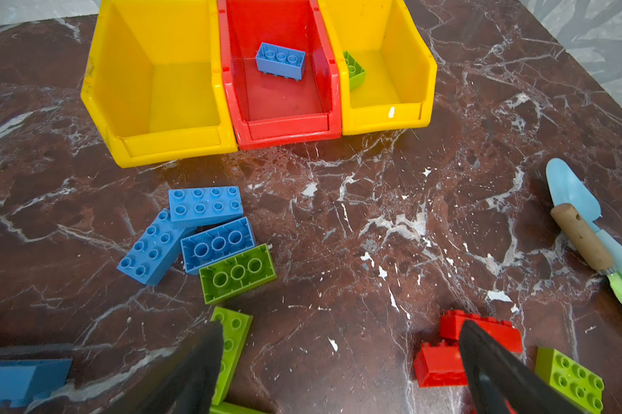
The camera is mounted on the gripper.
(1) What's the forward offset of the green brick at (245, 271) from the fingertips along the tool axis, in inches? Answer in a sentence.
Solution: The green brick at (245, 271) lies ahead of the gripper tips, along the gripper axis, by 4.7 in.
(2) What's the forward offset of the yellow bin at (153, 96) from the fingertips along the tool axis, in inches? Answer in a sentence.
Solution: The yellow bin at (153, 96) lies ahead of the gripper tips, along the gripper axis, by 11.1 in.
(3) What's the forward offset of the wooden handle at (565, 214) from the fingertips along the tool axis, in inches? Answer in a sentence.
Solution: The wooden handle at (565, 214) lies ahead of the gripper tips, along the gripper axis, by 7.0 in.
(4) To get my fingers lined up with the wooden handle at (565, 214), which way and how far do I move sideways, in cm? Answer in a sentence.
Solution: The lateral move that lines the hand up with the wooden handle at (565, 214) is 26.5 cm right.
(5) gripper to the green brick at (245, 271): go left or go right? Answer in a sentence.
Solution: Measured against the claw, the green brick at (245, 271) lies left.
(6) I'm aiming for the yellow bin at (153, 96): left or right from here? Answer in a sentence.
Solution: To center on the yellow bin at (153, 96), the arm must translate left.
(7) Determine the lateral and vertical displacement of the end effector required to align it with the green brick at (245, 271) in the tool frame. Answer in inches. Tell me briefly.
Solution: Go 3.5 in left and 2.9 in down.
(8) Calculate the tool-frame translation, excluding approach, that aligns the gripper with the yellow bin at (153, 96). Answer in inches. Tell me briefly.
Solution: Move 9.6 in left and 2.4 in up.
